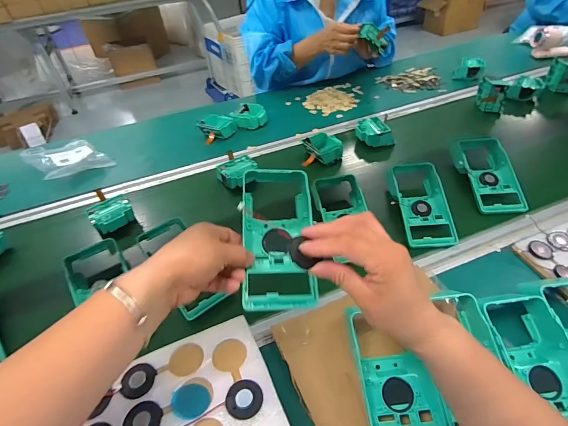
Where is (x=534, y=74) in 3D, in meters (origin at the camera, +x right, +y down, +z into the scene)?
(0.747, -0.411, 1.024)

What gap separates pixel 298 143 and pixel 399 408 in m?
0.590

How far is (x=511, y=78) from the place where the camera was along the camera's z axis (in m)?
1.007

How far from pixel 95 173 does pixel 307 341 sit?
2.218 feet

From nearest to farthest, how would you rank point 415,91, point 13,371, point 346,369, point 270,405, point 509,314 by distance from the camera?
point 13,371 < point 270,405 < point 346,369 < point 509,314 < point 415,91

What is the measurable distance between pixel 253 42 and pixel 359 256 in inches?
38.87

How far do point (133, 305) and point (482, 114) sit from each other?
97.3 centimetres

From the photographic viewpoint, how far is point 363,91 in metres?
1.058

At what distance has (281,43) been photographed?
1.029 metres

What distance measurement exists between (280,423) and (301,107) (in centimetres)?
86.4

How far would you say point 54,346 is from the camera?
23.8cm

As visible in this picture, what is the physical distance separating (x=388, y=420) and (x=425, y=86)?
95.8 centimetres

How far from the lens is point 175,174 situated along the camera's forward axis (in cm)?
82.6

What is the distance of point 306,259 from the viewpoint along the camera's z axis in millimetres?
308

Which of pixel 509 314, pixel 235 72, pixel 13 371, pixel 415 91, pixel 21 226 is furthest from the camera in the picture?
pixel 235 72

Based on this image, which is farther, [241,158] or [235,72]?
[235,72]

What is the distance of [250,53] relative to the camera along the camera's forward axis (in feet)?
3.613

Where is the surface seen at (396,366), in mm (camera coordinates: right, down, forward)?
(139, 190, 425)

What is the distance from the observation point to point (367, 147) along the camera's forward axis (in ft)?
2.739

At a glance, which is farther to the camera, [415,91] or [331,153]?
[415,91]

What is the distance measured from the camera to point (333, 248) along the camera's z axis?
291mm

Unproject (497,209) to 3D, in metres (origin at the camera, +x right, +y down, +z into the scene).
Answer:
(0.387, -0.006, 0.622)
